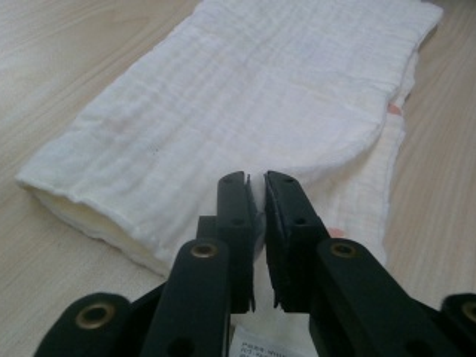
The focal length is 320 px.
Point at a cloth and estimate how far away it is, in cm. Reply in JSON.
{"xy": [229, 97], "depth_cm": 17.4}
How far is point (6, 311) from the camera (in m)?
0.115
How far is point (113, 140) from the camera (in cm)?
13.9
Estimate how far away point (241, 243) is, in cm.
7.7
